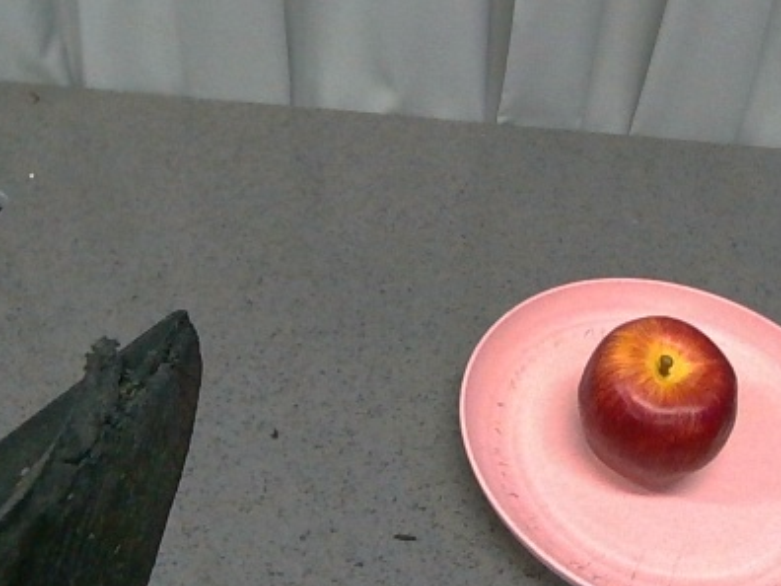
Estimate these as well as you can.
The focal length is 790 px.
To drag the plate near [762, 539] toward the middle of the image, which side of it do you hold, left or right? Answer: left
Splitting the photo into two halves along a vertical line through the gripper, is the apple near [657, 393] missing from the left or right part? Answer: left
